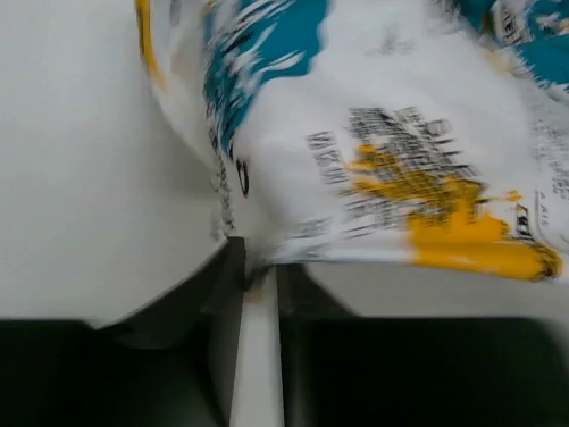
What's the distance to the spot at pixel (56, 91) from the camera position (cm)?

40.9 centimeters.

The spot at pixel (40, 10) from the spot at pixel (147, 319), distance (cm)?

43.0 centimeters.

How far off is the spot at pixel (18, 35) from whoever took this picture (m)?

0.396 meters.

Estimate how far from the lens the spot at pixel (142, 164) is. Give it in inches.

17.1 inches.

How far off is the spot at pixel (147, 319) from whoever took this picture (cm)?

8.1 centimeters.

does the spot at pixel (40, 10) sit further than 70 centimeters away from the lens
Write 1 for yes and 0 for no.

0

